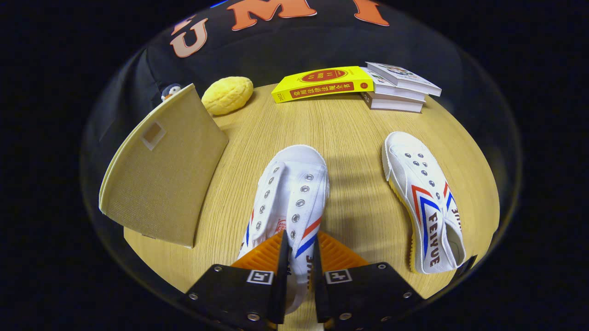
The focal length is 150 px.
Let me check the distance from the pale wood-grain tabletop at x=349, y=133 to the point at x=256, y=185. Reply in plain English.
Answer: My estimate is 195 millimetres.
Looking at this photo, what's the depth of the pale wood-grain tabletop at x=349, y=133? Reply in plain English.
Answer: Somewhere near 262 millimetres.
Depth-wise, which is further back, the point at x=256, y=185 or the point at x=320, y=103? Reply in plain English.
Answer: The point at x=320, y=103 is farther.
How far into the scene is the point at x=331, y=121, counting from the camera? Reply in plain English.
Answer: I'd estimate 294 millimetres.
